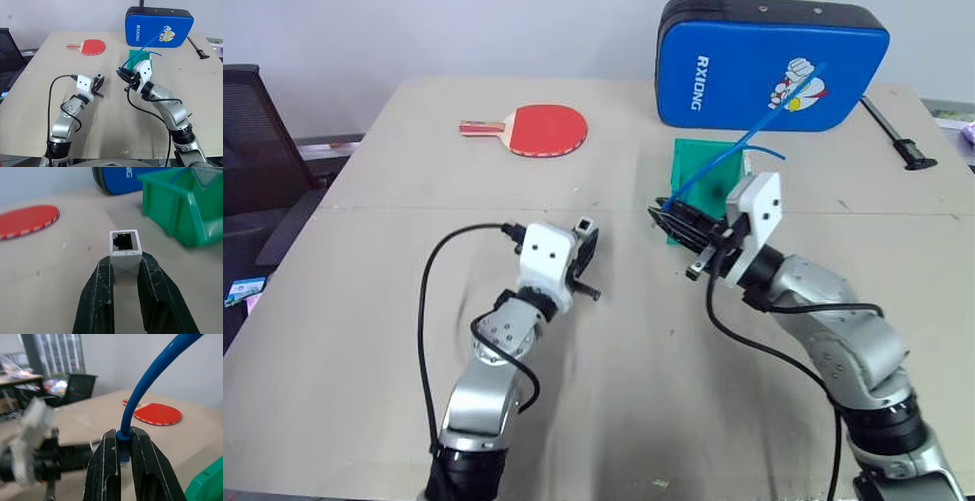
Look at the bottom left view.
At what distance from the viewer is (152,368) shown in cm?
6.3

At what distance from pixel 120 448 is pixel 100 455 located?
0.024 meters

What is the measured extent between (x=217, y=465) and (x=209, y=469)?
0.54 inches

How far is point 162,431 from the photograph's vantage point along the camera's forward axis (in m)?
0.384

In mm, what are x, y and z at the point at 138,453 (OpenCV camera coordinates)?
(14, 17, 68)

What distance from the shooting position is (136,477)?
0.067 metres

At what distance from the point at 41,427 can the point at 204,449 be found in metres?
0.322

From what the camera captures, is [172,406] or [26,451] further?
[172,406]

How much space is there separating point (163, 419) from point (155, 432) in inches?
2.70

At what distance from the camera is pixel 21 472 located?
0.150 m

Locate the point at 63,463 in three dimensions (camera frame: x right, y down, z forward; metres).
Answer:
(-0.065, 0.062, 0.187)

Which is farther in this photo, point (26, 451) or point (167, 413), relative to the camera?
point (167, 413)

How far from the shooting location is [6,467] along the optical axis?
0.547 feet

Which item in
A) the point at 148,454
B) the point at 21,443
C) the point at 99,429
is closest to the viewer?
the point at 148,454

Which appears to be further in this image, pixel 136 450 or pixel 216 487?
pixel 216 487

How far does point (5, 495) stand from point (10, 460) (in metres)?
0.104

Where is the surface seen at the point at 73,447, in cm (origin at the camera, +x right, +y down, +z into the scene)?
(-5.4, 4.5, 20.3)

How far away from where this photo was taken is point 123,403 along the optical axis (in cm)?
60.3

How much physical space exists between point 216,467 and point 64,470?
190 millimetres

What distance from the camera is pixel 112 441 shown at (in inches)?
2.96

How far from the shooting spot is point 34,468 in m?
0.166

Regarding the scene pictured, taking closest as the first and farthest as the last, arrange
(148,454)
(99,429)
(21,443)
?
(148,454)
(21,443)
(99,429)

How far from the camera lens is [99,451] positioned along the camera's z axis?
0.070 metres
